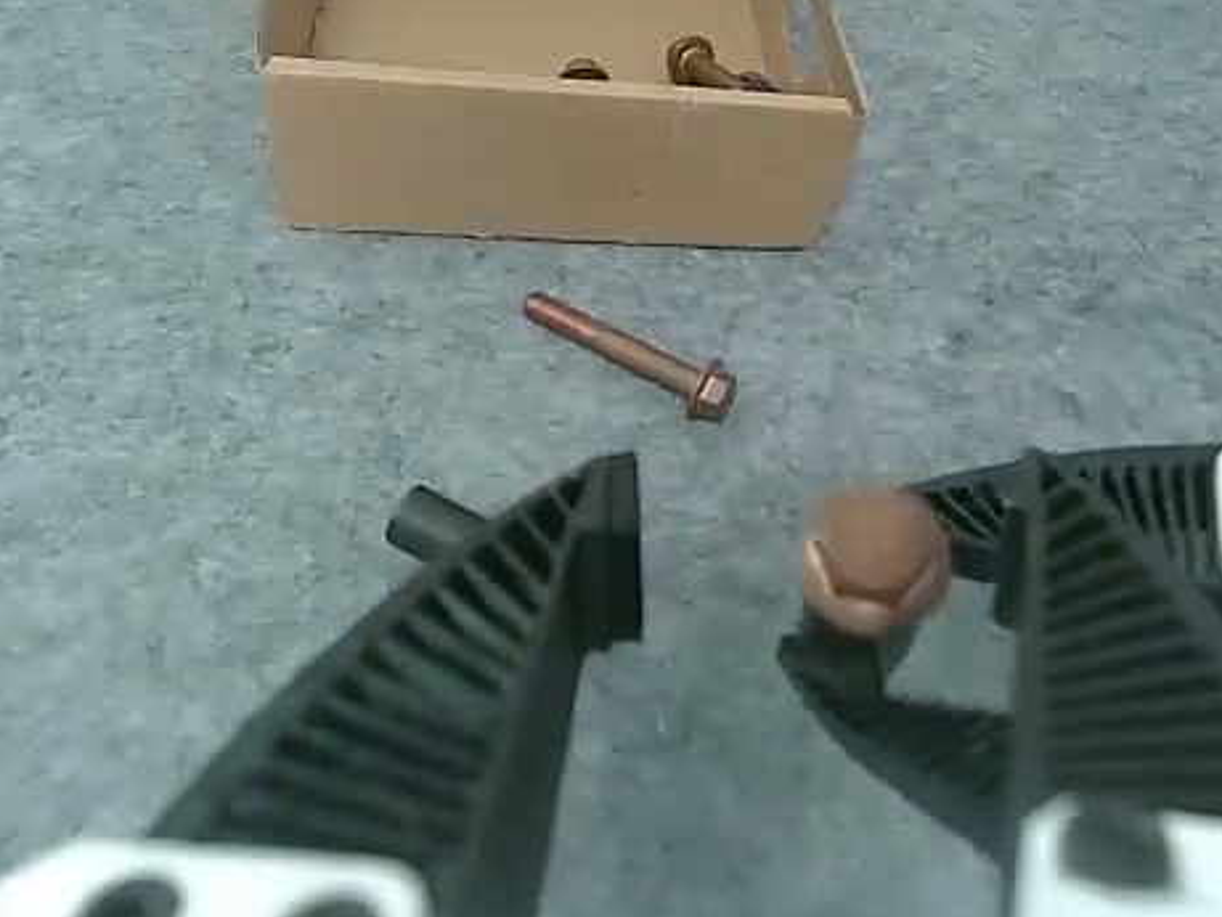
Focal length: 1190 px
Which is true of the copper-coloured bolt near (873, 552) compared with the copper bolt near (703, 385): it is farther from the camera, or it is closer to the camera?
closer
Would a finger opening of 0.04 metres be too small for the copper-coloured bolt near (873, 552)?
No
